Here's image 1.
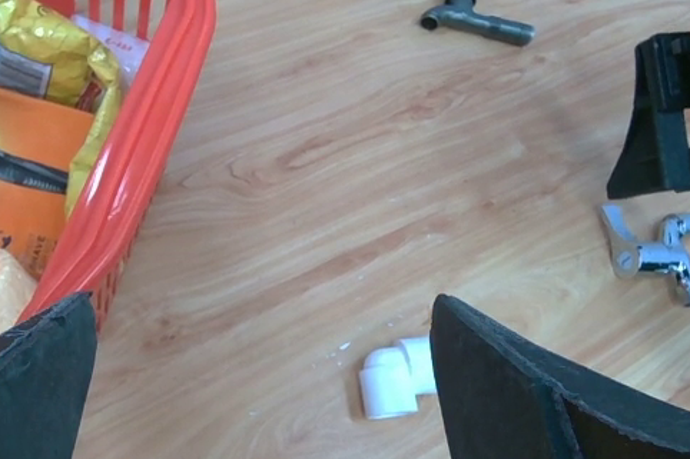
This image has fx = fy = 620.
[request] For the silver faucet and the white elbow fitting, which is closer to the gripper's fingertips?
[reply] the white elbow fitting
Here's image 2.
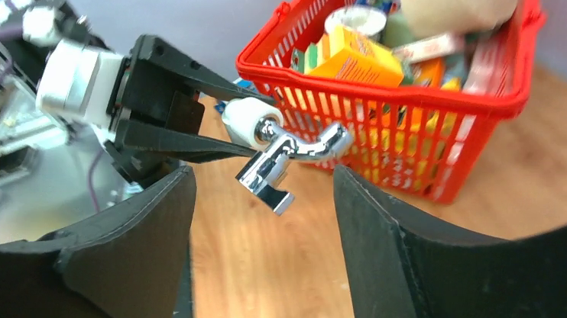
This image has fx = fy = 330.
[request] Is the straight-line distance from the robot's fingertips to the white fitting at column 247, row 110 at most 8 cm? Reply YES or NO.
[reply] NO
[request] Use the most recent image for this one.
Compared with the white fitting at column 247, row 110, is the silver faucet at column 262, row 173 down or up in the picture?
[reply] down
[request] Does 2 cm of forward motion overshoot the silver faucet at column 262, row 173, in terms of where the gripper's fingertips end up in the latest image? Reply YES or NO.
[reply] NO
